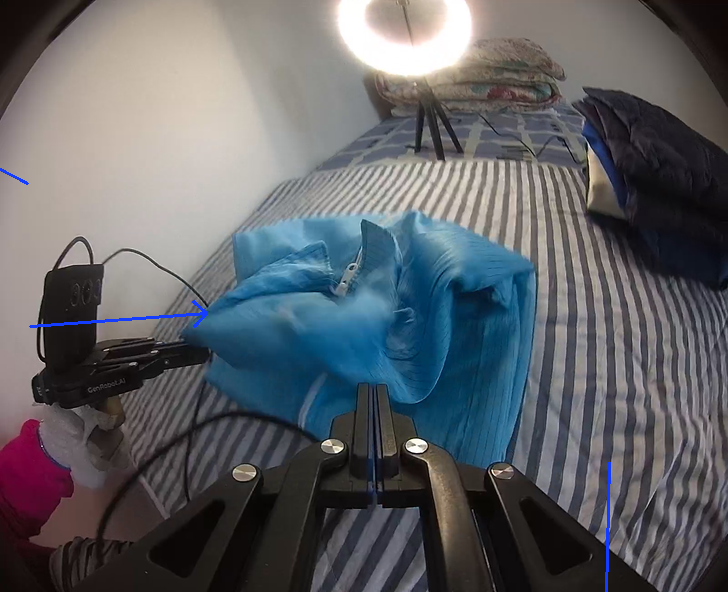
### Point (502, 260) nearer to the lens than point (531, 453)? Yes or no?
No.

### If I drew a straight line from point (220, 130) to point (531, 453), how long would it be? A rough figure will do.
32 in.

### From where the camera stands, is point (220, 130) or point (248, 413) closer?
Point (248, 413).

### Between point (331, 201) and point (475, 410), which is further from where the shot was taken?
Point (331, 201).

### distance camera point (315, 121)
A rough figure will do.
30 in.

